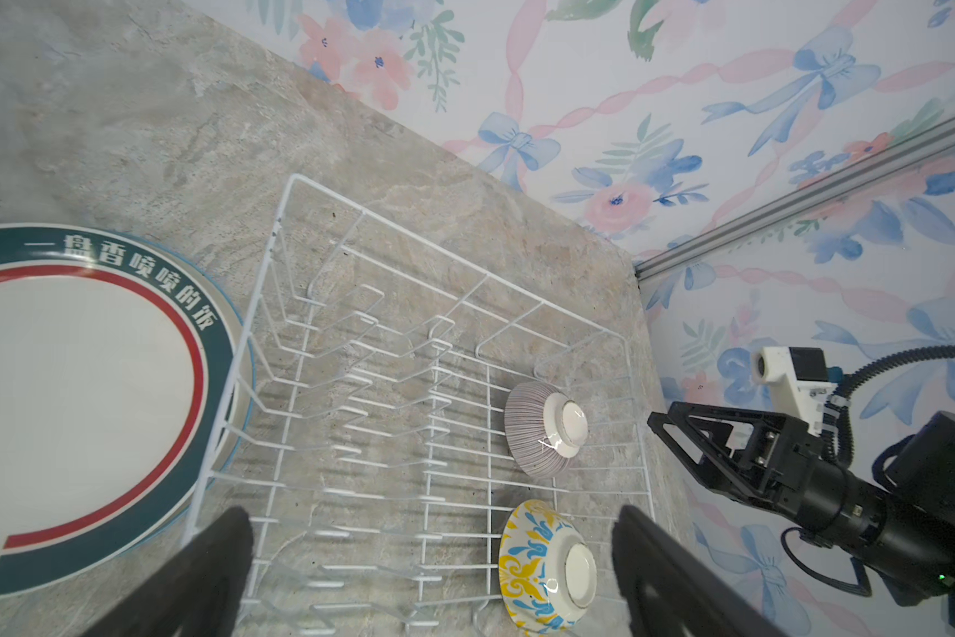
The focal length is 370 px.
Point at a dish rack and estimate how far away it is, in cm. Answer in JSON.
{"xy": [376, 480], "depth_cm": 36.5}
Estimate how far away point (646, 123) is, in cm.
56.5
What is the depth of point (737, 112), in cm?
55.1
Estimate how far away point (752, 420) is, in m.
0.307
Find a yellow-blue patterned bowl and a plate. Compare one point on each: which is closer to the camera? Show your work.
Yellow-blue patterned bowl: pixel (547, 569), depth: about 36.0 cm
Plate: pixel (73, 337), depth: about 24.6 cm
Comparison: 24.6 < 36.0
Closer to the camera: plate
